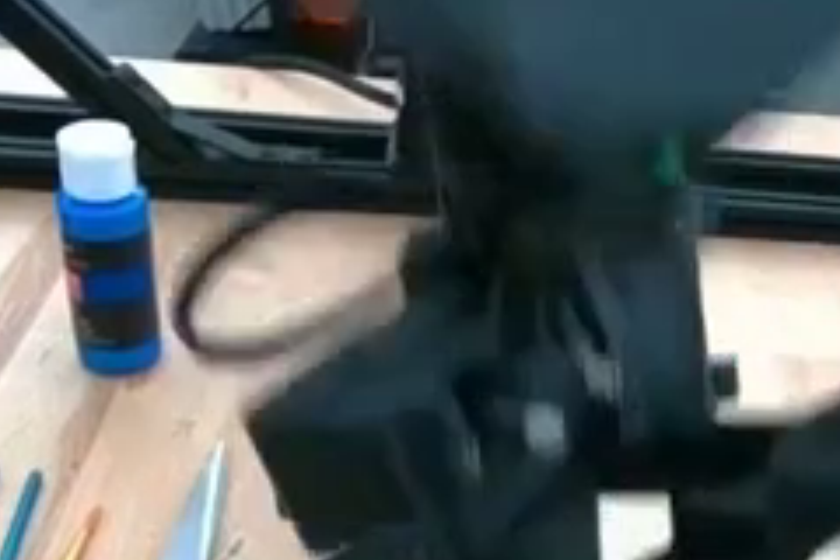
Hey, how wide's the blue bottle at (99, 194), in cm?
Something like 3.0 centimetres.
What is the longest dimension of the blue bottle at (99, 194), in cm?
It comes to about 10.1 centimetres.
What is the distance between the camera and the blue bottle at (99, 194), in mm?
About 417 millimetres.
